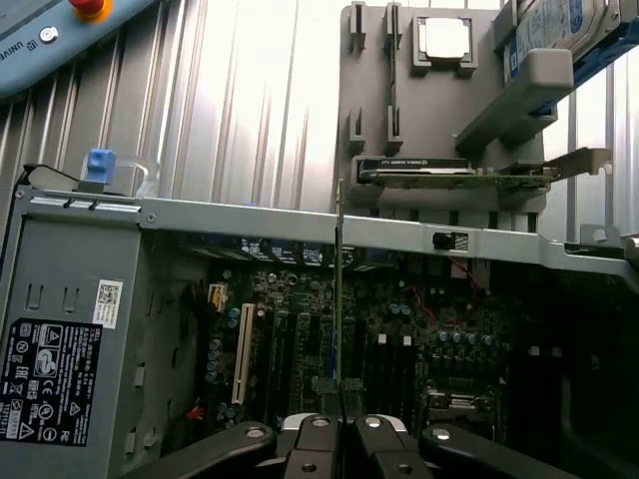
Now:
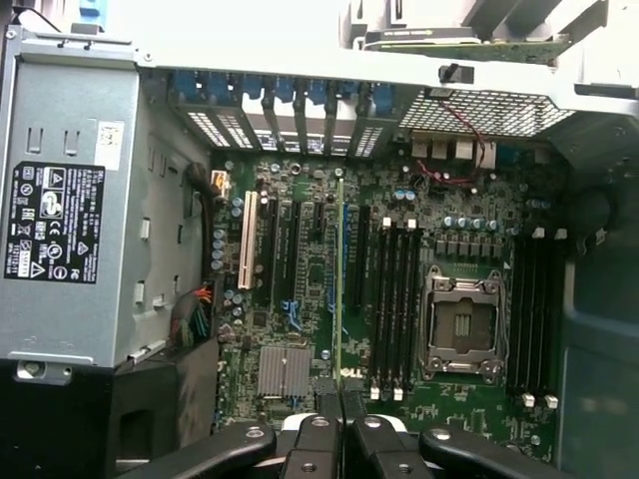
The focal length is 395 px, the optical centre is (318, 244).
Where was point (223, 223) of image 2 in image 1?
[218, 332]
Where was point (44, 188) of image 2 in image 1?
[40, 345]
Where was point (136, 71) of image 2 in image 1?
[138, 230]
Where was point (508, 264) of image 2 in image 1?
[504, 380]
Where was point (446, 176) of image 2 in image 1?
[441, 291]
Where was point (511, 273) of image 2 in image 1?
[507, 389]
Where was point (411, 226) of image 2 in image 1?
[407, 343]
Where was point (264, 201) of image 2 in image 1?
[260, 313]
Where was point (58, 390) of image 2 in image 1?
out of view
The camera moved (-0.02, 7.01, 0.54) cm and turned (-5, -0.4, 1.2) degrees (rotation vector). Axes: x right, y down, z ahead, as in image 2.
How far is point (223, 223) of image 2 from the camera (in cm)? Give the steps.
Match in image 1: (218, 332)
Lens distortion: small
With the camera's turn undone = (218, 332) rotated by (5, 0.4, -1.2) degrees = (224, 298)
Disparity in y = 298 − 223 = 75 px
Pixels from centre = 298 − 244 = 54 px
Depth = (focal length × move down − pixels from centre × move ahead) / disparity = (395 × 7.01 − 54 × 0.54) / 75 = (2768.95 − 29.16) / 75 = 2739.79 / 75 = 36.5 cm
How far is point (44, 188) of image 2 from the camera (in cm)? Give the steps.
Match in image 1: (40, 345)
Lens distortion: small
With the camera's turn undone = (40, 345) rotated by (5, 0.4, -1.2) degrees = (51, 314)
Disparity in y = 314 − 188 = 126 px
Pixels from centre = 314 − 244 = 70 px
Depth = (focal length × move down − pixels from centre × move ahead) / disparity = (395 × 7.01 − 70 × 0.54) / 126 = (2768.95 − 37.8) / 126 = 2731.15 / 126 = 21.7 cm
